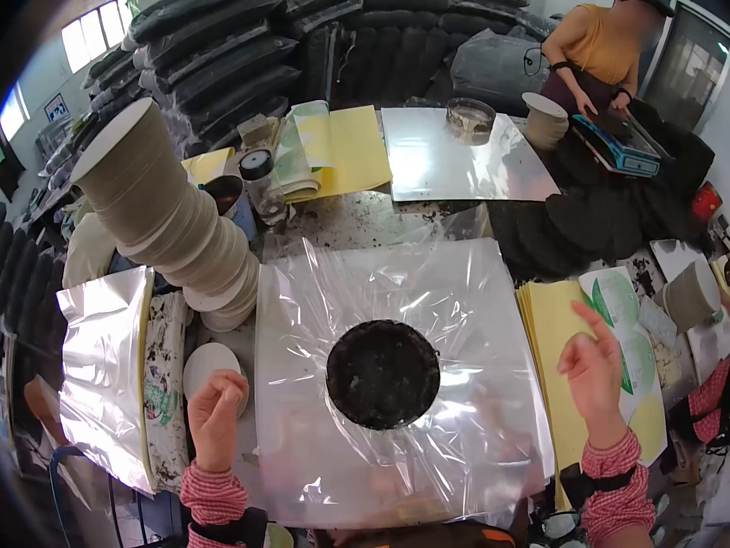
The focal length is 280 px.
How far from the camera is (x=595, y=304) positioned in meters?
0.46

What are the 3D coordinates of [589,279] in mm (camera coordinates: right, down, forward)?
(517, 7, 499)

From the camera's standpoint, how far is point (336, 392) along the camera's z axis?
39.3cm

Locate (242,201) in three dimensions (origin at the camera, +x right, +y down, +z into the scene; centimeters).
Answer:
(-27.6, -16.2, 57.4)

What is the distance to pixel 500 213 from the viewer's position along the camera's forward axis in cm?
61.7

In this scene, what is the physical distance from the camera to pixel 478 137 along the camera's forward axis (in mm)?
822

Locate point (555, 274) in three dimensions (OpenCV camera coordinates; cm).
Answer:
(44.3, -0.3, 55.0)

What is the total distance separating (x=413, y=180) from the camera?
27.05 inches

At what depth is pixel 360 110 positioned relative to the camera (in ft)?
2.99

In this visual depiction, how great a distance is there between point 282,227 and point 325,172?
7.24 inches

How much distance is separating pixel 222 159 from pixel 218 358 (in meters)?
0.57

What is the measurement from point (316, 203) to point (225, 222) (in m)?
0.28

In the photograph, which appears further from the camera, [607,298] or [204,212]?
[607,298]

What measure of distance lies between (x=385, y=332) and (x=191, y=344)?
1.423 feet

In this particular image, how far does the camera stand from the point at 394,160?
73.4cm

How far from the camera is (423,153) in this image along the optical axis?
767 millimetres

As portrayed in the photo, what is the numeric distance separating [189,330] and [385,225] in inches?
20.72

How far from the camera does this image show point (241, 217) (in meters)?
0.58

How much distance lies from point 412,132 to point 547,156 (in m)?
0.46
